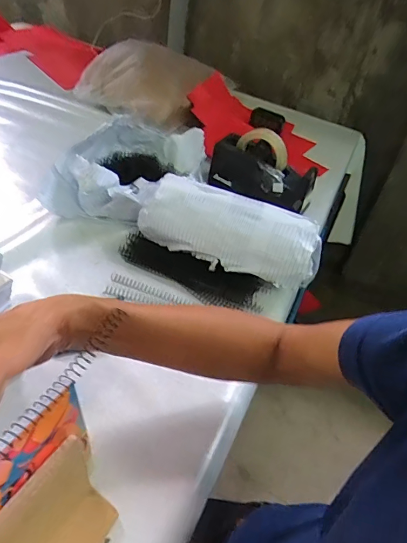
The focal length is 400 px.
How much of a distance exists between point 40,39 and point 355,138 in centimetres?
113.9

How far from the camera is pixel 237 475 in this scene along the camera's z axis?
1.328 meters

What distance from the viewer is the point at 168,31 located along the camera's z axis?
144.4 centimetres

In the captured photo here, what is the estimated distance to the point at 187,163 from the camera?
856mm

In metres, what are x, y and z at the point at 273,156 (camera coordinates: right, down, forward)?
(0.139, -0.229, 0.803)

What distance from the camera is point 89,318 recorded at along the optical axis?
0.329 m

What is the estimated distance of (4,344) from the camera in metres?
0.278

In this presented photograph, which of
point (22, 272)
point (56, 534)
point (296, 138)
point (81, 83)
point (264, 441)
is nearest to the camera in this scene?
point (56, 534)

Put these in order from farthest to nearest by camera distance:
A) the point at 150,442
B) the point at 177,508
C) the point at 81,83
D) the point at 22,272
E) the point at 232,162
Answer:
the point at 81,83
the point at 232,162
the point at 22,272
the point at 150,442
the point at 177,508

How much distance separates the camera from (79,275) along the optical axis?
1.985 feet

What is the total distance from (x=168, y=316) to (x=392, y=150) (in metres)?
1.127

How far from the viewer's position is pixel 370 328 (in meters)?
0.316

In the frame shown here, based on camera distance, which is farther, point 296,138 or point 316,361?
point 296,138

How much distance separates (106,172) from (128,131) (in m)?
0.201

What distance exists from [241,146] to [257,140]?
4.1cm

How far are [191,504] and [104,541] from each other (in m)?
0.085

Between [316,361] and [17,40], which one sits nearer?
[316,361]

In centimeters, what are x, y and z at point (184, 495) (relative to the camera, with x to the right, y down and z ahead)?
(-1.9, 22.1, 39.9)

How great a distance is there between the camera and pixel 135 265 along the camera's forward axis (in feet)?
2.055

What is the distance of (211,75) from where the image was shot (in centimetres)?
112.6

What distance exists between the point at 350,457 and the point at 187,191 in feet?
3.929

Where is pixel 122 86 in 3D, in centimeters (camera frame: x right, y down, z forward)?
(-19.0, -43.7, 95.3)

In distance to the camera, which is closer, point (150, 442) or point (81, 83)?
point (150, 442)
